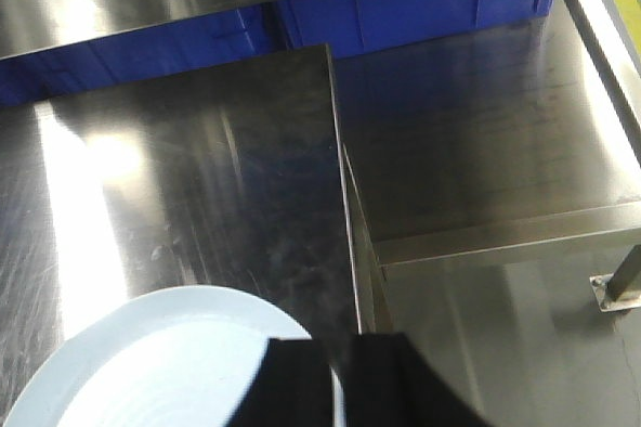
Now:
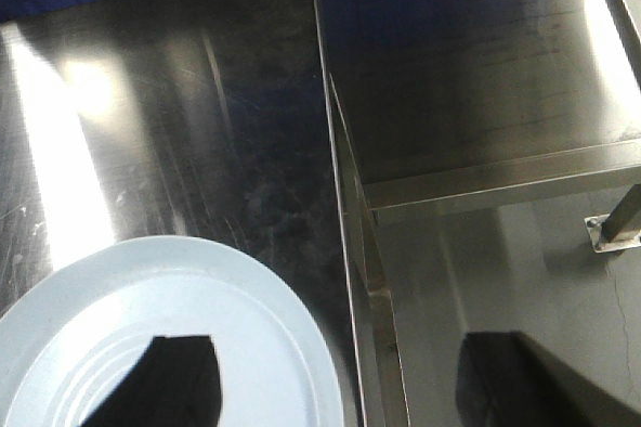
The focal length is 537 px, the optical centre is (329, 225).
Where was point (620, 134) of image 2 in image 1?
[618, 198]
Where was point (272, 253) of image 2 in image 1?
[291, 302]
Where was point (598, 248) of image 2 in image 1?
[604, 307]
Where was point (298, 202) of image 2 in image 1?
[315, 257]
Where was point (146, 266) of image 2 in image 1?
[178, 313]
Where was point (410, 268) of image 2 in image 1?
[419, 325]
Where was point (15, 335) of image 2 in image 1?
[59, 375]
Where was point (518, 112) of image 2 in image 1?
[519, 175]
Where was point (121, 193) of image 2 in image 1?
[157, 248]
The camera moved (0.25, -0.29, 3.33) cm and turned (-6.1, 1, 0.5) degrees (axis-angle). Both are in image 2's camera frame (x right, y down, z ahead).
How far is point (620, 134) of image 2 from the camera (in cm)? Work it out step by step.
Match in image 1: (618, 198)
Lens distortion: small
With the camera's turn undone = (618, 198) rotated by (6.1, -1, -0.5) degrees = (609, 138)
Shift in x = 609 - 620 = -11 px
Pixels from centre = 609 - 329 = 280 px
Depth = (focal length * move right - pixels from centre * move ahead) / shift = (537 * 0.25 - 280 * 3.33) / (-11) = (134.25 - 932.4) / (-11) = -798.15 / (-11) = 72.6 cm
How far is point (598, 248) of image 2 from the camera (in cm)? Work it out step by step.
Match in image 1: (604, 307)
Lens distortion: small
With the camera's turn undone = (604, 307) rotated by (6.1, -1, -0.5) degrees = (590, 246)
Shift in x = 590 - 598 = -8 px, too small to triangulate
Depth by eye: about 95.6 cm
